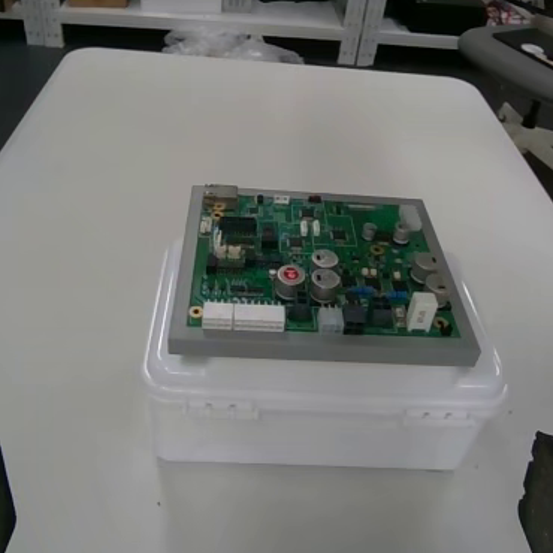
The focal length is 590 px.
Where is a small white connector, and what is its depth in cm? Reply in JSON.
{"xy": [422, 310], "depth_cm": 36.7}
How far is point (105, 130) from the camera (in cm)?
82.0
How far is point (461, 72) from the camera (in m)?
2.670
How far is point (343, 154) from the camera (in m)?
0.842
